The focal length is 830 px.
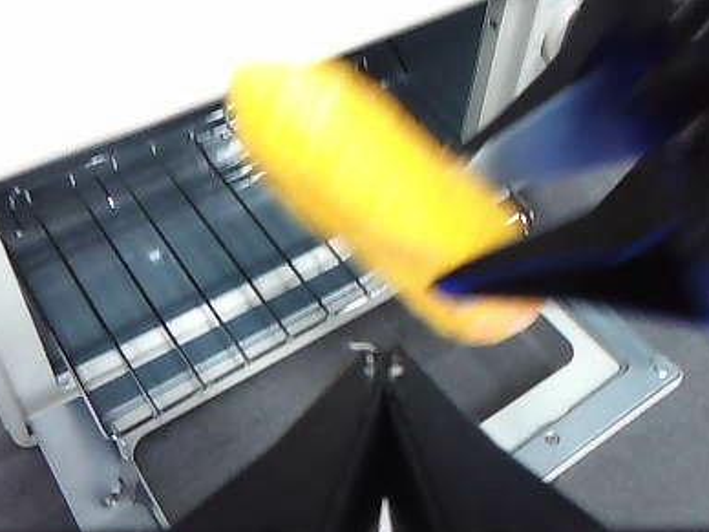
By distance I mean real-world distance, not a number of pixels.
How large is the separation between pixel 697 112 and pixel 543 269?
0.059m

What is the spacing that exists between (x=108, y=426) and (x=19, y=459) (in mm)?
52

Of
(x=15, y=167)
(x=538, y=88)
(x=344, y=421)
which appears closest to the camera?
(x=344, y=421)

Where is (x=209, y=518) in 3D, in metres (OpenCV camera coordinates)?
(-0.014, 0.024, 0.083)

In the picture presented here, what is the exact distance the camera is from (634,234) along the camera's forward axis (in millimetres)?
213

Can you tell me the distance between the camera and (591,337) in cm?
50.0

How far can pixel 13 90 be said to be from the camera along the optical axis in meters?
0.310

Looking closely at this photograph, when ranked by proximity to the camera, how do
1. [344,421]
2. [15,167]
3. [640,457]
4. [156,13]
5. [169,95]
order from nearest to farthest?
1. [344,421]
2. [15,167]
3. [169,95]
4. [156,13]
5. [640,457]

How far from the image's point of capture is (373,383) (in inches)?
4.51

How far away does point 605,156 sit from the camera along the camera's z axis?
26.8cm

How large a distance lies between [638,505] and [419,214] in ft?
0.898

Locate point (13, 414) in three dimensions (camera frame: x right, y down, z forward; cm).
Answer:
(-15.4, 6.6, 38.9)

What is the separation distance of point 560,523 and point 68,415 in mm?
369

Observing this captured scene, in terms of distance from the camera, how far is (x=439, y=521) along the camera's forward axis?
82 mm

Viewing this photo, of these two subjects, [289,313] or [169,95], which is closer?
[169,95]

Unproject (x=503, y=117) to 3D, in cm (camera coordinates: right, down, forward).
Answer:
(5.0, -5.0, 27.4)

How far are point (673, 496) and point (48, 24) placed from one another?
15.02 inches

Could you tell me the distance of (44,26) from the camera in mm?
335

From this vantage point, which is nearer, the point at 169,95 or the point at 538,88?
the point at 538,88

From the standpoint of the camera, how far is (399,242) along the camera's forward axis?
0.809ft

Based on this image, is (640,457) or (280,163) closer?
(280,163)

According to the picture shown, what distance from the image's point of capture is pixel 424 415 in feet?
0.343

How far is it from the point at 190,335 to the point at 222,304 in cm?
2.2
